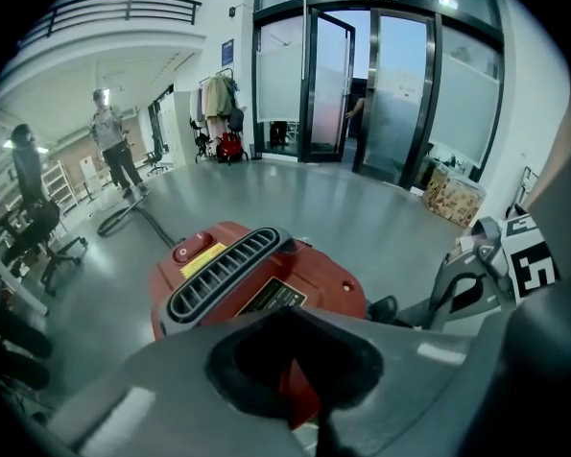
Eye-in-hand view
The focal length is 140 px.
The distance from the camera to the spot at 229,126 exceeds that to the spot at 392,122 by 0.4 m.
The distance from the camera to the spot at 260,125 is 2.2 m.
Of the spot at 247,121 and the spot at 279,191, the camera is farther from the spot at 247,121.
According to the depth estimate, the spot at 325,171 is 1.9 m from the camera.
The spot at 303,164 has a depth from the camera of 2.1 m.
